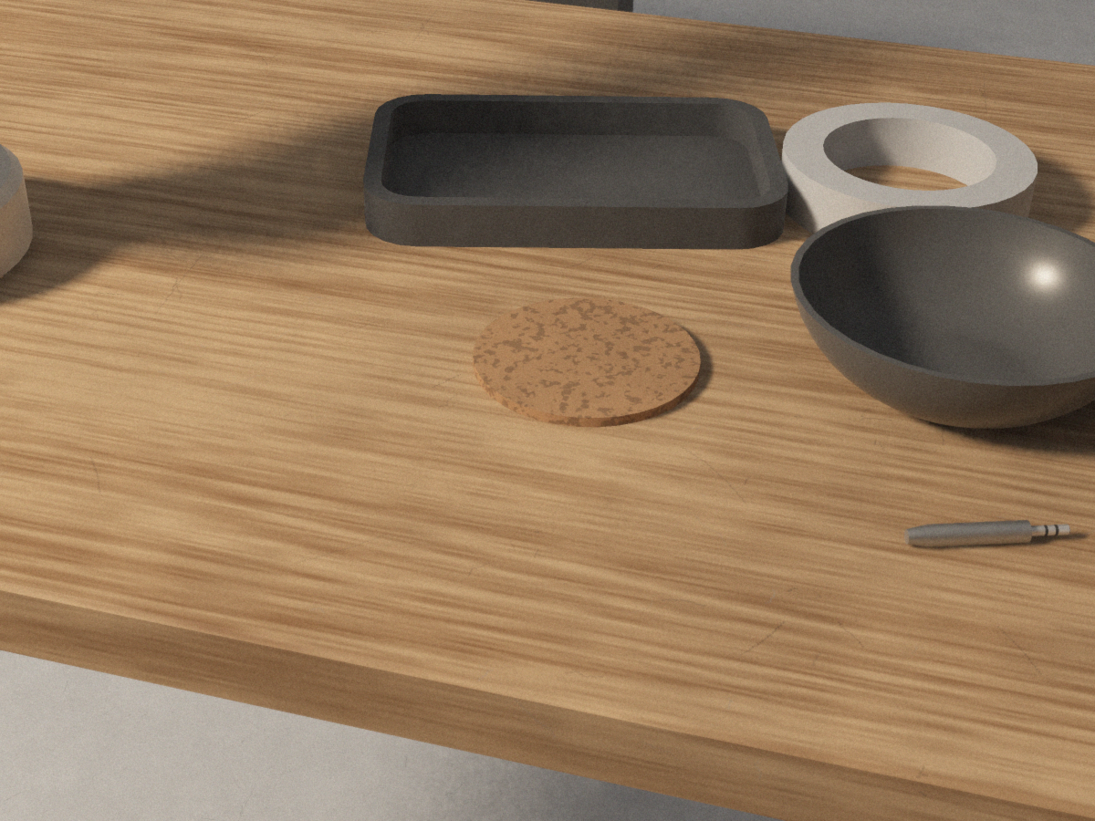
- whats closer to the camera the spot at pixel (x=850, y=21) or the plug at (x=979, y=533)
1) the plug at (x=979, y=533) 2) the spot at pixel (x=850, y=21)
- 1
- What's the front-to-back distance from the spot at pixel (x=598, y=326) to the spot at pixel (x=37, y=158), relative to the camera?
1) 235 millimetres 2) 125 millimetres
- 2
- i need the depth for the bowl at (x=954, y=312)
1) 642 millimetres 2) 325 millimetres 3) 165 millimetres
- 1
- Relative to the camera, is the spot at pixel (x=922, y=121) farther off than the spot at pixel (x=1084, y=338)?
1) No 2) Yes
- 2
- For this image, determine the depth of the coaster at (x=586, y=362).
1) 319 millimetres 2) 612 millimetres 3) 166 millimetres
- 2
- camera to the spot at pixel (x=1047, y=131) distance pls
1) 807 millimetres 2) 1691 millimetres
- 1
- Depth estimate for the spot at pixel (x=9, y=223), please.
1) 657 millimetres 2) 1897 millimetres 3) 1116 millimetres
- 1
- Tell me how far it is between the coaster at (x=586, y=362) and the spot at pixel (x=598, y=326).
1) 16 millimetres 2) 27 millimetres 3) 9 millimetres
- 2
